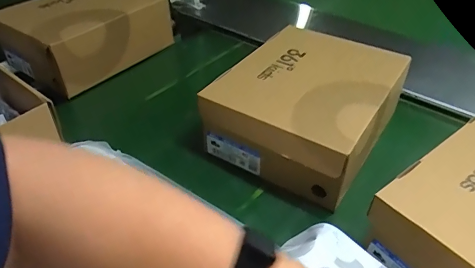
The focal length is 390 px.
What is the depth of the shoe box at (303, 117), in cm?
64.3
